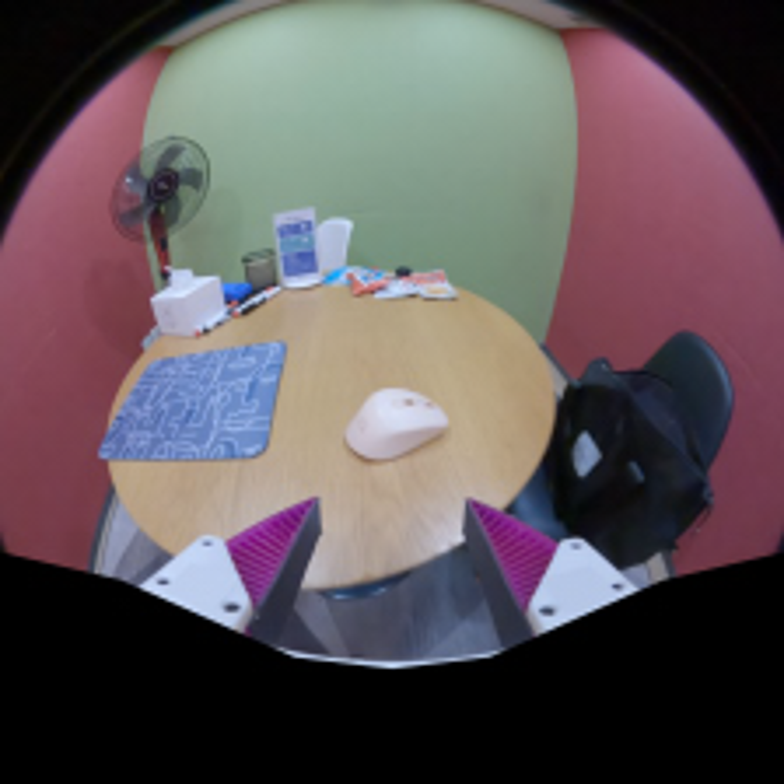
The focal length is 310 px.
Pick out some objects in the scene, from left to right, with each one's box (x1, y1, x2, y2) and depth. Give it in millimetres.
blue mouse pad: [98, 343, 287, 462]; 380 mm
white tissue box: [150, 270, 224, 336]; 499 mm
dark mesh pen holder: [242, 248, 276, 290]; 666 mm
blue white sign: [273, 206, 322, 287]; 635 mm
white plastic container: [315, 217, 354, 273]; 1082 mm
snack packet: [322, 266, 360, 287]; 766 mm
white computer mouse: [346, 388, 448, 458]; 309 mm
snack packet: [346, 270, 388, 294]; 670 mm
snack packet: [374, 280, 420, 298]; 682 mm

